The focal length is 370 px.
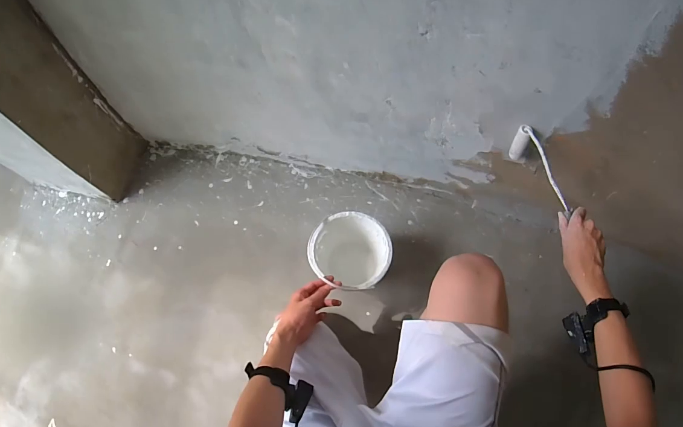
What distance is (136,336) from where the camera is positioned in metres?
0.873

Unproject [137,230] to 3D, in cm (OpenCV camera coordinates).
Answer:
(-61.1, 3.5, 99.2)

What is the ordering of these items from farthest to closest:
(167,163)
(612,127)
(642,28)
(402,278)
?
1. (167,163)
2. (402,278)
3. (612,127)
4. (642,28)

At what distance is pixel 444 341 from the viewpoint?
439 mm

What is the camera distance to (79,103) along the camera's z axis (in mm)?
775

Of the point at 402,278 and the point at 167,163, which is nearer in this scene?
the point at 402,278

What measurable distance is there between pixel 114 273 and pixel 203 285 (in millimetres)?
295

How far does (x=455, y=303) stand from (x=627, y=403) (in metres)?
0.273

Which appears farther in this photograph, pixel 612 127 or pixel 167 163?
pixel 167 163

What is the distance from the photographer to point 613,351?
1.283ft

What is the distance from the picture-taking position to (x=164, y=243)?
981 mm

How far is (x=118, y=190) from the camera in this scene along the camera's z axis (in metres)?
1.033

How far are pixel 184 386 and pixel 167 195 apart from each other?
0.564m

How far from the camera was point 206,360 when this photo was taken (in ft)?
2.780

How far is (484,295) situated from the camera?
43.3 cm

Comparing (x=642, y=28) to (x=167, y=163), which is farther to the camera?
(x=167, y=163)

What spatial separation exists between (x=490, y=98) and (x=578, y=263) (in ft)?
1.072

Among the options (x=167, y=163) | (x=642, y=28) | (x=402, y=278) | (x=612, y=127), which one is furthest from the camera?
(x=167, y=163)

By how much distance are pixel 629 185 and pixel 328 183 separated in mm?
798

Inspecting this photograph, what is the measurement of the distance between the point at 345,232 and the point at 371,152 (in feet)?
0.695

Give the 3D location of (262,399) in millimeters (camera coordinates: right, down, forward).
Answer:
(-113, 260, 467)

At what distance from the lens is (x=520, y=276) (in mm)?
971

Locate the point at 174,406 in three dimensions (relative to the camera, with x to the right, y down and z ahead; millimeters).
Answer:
(-437, 486, 796)
